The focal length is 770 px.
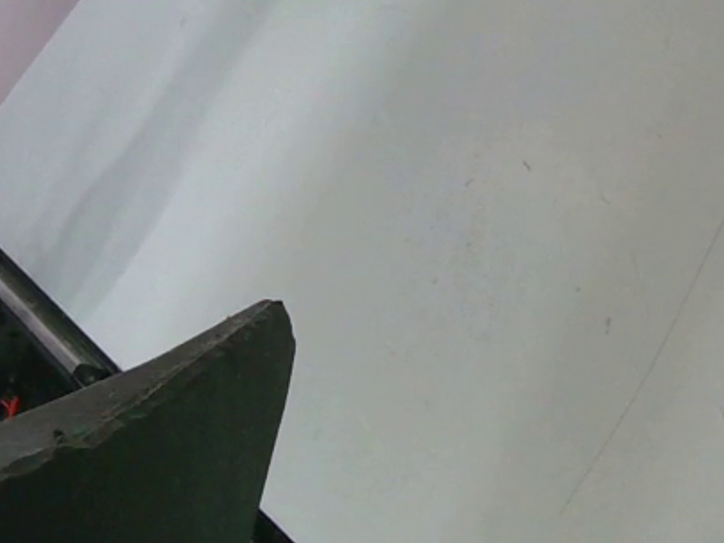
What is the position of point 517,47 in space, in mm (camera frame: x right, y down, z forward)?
(96, -140, 466)

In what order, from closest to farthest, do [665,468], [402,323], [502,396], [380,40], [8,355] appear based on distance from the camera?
[665,468] → [502,396] → [402,323] → [380,40] → [8,355]

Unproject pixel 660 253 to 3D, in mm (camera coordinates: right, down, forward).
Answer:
(149, -8, 368)

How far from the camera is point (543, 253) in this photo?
0.407m

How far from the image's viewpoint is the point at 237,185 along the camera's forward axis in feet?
1.863

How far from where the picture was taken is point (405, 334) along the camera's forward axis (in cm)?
44.2

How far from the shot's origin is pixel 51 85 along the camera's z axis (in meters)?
0.764

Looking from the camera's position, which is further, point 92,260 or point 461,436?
point 92,260

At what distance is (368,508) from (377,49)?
30.3 centimetres

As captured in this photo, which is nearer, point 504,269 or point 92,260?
point 504,269

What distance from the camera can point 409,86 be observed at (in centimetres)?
50.7

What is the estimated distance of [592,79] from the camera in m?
0.426

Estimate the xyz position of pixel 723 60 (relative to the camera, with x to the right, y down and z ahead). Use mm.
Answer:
(193, -114, 382)

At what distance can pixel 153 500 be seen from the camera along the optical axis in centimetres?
10.1

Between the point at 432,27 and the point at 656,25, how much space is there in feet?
0.521

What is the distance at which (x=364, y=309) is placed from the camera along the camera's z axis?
0.465 metres

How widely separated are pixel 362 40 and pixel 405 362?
24.4 cm

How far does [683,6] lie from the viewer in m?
0.408

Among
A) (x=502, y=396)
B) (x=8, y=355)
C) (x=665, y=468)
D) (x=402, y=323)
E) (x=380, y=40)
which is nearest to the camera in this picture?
(x=665, y=468)

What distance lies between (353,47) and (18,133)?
367 mm

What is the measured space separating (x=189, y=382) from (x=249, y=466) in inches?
1.18

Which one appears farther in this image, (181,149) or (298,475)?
(181,149)

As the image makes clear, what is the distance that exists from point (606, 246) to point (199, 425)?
0.312 metres
